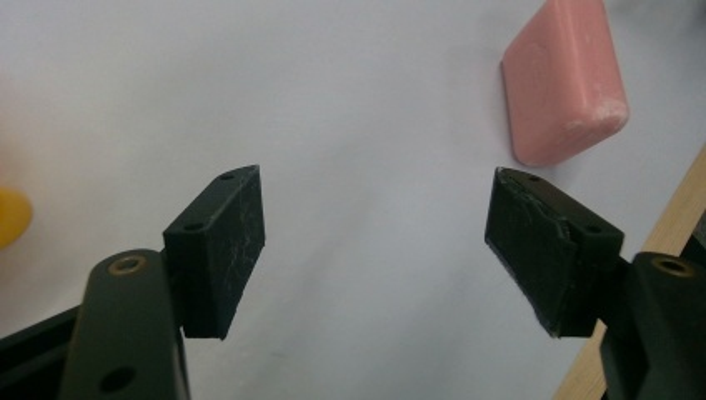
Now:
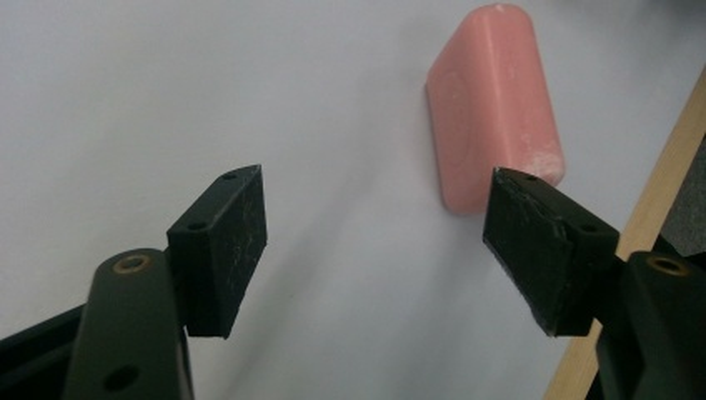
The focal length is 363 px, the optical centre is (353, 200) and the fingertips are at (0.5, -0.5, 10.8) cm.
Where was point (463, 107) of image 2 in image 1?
[542, 68]
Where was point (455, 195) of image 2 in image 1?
[526, 145]
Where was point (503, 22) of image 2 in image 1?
[581, 2]
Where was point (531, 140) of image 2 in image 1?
[602, 89]
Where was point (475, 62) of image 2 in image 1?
[556, 31]
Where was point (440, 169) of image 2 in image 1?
[512, 127]
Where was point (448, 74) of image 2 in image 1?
[528, 45]
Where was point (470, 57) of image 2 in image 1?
[551, 28]
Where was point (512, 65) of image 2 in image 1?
[587, 33]
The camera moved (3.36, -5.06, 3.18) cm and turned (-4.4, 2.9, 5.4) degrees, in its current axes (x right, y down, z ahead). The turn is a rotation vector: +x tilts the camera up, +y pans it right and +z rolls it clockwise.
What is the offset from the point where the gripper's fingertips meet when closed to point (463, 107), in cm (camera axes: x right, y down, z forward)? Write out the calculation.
Same point in image 1: (542, 68)
Lens distortion: small
With the camera's turn undone = (542, 68) rotated by (4.4, -2.9, -5.4) degrees = (510, 22)
Parallax in y = 22 - 107 = -85 px
Pixels from centre = 22 - 200 = -178 px
Depth = (focal length · move down - pixels from centre · move ahead) / parallax = (363 · (-5.06) - (-178) · 3.18) / (-85) = (-1836.78 - (-566.04)) / (-85) = -1270.74 / (-85) = 14.9 cm
Right of the camera = (x - centre x) · depth / focal length = (463 - 353) · 14.9 / 363 = 4.5 cm
Down from the camera = (y - centre y) · depth / focal length = (107 - 200) · 14.9 / 363 = -3.8 cm
Offset = (right, down, depth) - fingertips = (4.5, -3.8, 14.9) - (0.5, -0.5, 10.8) = (4.0, -3.3, 4.1) cm
Is that point where the fingertips would close? no
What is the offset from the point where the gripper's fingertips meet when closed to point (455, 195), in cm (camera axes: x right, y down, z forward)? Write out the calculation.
Same point in image 1: (526, 145)
Lens distortion: small
With the camera's turn undone = (526, 145) rotated by (4.4, -2.9, -5.4) degrees = (499, 102)
Parallax in y = 102 - 195 = -93 px
Pixels from centre = 102 - 200 = -98 px
Depth = (focal length · move down - pixels from centre · move ahead) / parallax = (363 · (-5.06) - (-98) · 3.18) / (-93) = (-1836.78 - (-311.64)) / (-93) = -1525.14 / (-93) = 16.4 cm
Right of the camera = (x - centre x) · depth / focal length = (455 - 353) · 16.4 / 363 = 4.6 cm
Down from the camera = (y - centre y) · depth / focal length = (195 - 200) · 16.4 / 363 = -0.2 cm
Offset = (right, down, depth) - fingertips = (4.6, -0.2, 16.4) - (0.5, -0.5, 10.8) = (4.1, 0.3, 5.6) cm
Is that point where the fingertips would close? no
